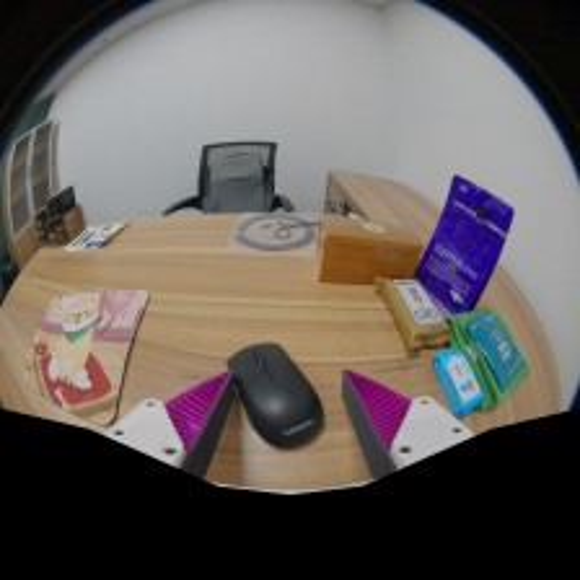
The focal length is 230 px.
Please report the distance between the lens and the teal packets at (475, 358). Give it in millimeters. 198
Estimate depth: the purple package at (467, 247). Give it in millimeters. 250
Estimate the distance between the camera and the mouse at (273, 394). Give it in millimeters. 152
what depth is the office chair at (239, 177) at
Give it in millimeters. 977
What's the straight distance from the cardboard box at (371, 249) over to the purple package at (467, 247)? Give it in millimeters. 154
